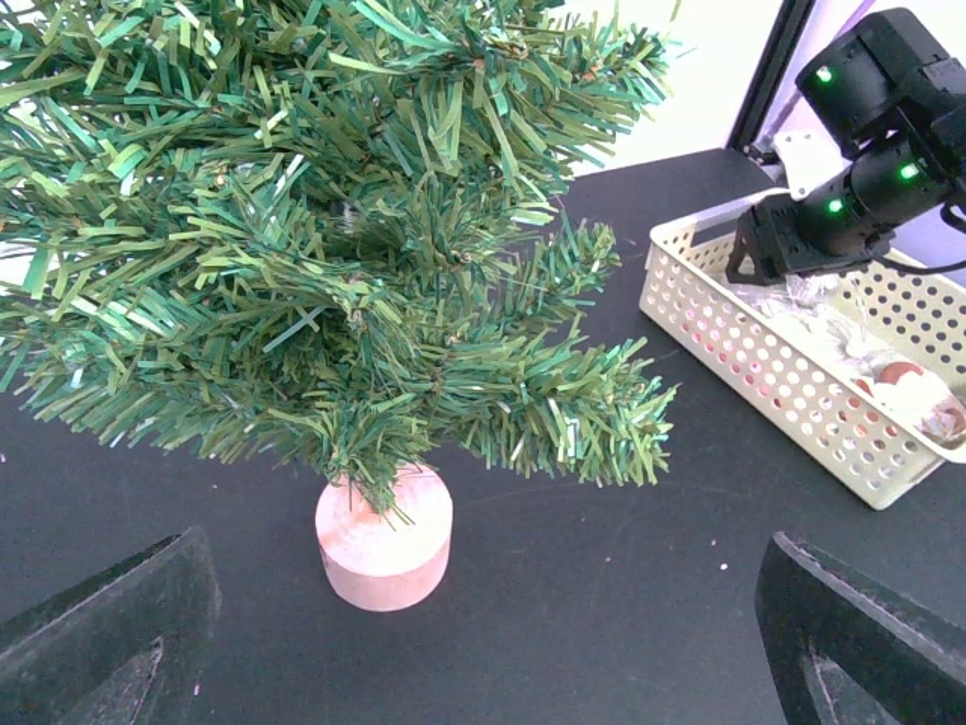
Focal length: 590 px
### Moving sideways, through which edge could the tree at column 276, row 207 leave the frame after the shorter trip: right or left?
left

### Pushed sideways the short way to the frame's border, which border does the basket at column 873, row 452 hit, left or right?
right

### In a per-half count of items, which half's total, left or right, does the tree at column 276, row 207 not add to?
right

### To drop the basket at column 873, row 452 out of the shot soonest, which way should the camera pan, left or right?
left

